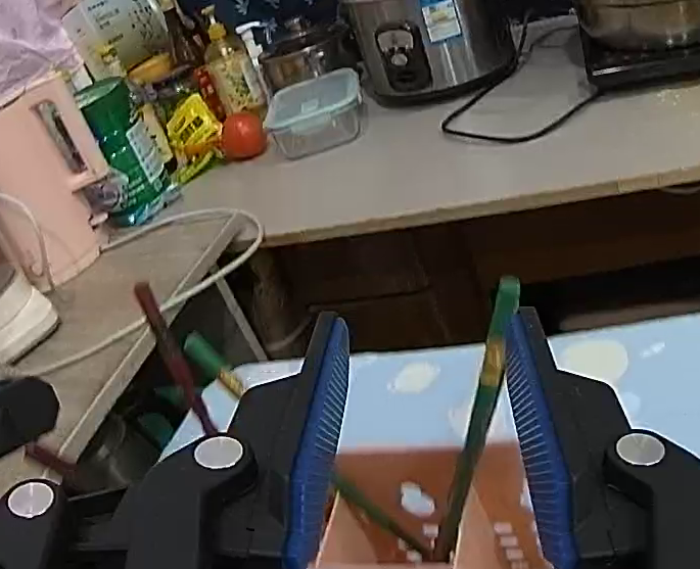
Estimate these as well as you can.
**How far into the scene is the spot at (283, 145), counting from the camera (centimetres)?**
Maybe 91.1 centimetres.

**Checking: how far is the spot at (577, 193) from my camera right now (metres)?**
Roughly 0.613 metres.

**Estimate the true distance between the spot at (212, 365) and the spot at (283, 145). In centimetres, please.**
Looks like 67.3 centimetres.

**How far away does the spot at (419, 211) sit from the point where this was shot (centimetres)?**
About 68.0 centimetres from the camera.

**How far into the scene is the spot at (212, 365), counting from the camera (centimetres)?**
That's 28.3 centimetres.

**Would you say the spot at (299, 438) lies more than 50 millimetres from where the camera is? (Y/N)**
Y

